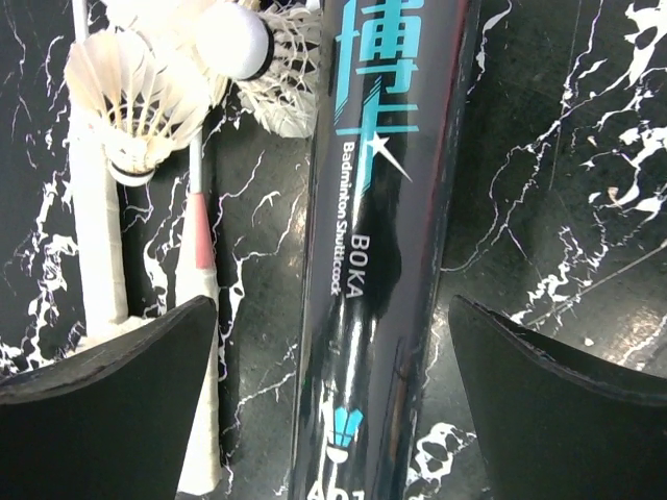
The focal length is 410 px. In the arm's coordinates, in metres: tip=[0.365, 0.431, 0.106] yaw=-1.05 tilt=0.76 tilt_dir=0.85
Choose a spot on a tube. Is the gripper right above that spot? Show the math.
Tube: at (397, 56)
Spot straight below the gripper: (349, 292)
Gap right in the image: about 0.019 m
Gap up in the image: about 0.090 m
Image right, in the arm's axes = (cos(yaw), sin(yaw)) = (cos(-1.05), sin(-1.05)) = (0.498, -0.867)
Image up, in the arm's axes = (-sin(yaw), cos(yaw)) = (0.867, 0.498)
Move = gap right * image right + gap up * image up = 0.019 * (0.498, -0.867) + 0.090 * (0.867, 0.498) = (0.087, 0.028) m
New position = tip + move = (0.365, 0.431) + (0.087, 0.028) = (0.452, 0.459) m
Distance to move = sqrt(0.087^2 + 0.028^2) = 0.091 m
Lined up (within 0.02 m)? 0.091 >= 0.02, so no
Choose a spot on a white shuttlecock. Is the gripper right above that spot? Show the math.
White shuttlecock: at (144, 103)
Spot straight below the gripper: (349, 292)
Gap right in the image: about -0.112 m
Gap up in the image: about 0.086 m
Image right, in the arm's axes = (cos(yaw), sin(yaw)) = (cos(-1.05), sin(-1.05)) = (0.498, -0.867)
Image up, in the arm's axes = (-sin(yaw), cos(yaw)) = (0.867, 0.498)
Move = gap right * image right + gap up * image up = -0.112 * (0.498, -0.867) + 0.086 * (0.867, 0.498) = (0.019, 0.140) m
New position = tip + move = (0.365, 0.431) + (0.019, 0.140) = (0.384, 0.571) m
Distance to move = sqrt(0.019^2 + 0.140^2) = 0.141 m
Lined up (within 0.02 m)? 0.141 >= 0.02, so no
